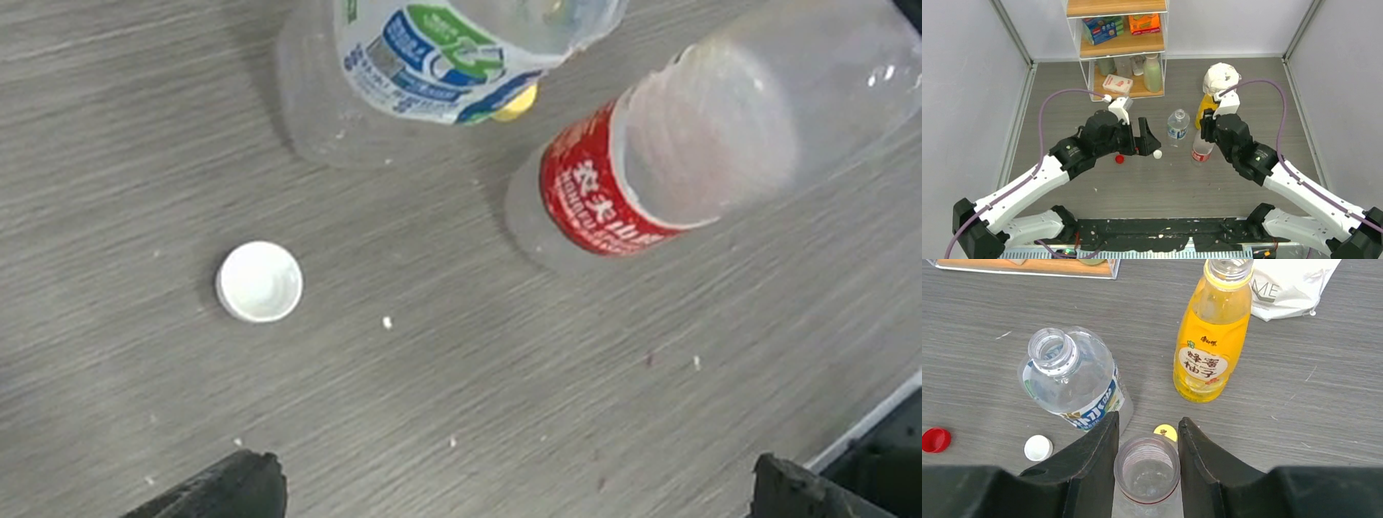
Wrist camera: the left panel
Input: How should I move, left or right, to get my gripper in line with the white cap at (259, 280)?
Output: left
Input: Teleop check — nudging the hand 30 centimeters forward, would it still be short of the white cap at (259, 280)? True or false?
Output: false
